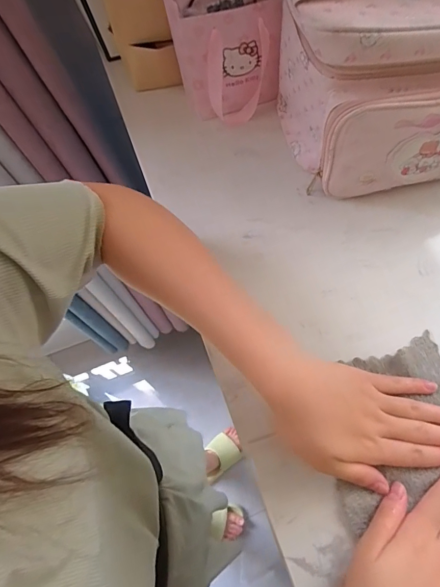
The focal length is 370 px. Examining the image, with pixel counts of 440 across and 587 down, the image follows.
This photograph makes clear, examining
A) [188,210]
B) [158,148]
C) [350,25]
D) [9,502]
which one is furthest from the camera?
[158,148]

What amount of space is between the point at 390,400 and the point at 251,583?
3.747 feet

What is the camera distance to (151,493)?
0.407 metres

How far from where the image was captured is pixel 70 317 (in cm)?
108.6

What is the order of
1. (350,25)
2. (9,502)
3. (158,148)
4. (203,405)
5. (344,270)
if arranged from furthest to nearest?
(203,405), (158,148), (344,270), (350,25), (9,502)

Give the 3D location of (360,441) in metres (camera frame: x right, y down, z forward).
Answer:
(0.105, 0.107, 0.260)

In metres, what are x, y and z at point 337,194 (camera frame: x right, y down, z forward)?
(0.129, -0.107, 0.378)

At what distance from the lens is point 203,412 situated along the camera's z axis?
1372 mm

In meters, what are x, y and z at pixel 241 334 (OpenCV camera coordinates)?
(0.019, 0.030, 0.275)

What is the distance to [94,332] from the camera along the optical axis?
3.976ft

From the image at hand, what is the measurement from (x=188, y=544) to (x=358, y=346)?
1.037 ft

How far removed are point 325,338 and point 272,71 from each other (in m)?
0.330

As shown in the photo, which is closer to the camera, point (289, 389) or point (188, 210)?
point (289, 389)

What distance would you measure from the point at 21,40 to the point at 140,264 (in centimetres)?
43.8

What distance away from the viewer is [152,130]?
508mm

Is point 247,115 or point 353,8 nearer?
point 353,8

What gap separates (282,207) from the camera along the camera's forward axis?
0.400 m

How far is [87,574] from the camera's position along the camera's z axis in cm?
24.0

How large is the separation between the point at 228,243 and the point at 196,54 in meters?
0.212

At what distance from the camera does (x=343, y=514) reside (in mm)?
265

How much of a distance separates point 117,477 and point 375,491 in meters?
0.232

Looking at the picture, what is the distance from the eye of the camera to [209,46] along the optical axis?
397 mm

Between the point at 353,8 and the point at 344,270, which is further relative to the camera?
the point at 344,270
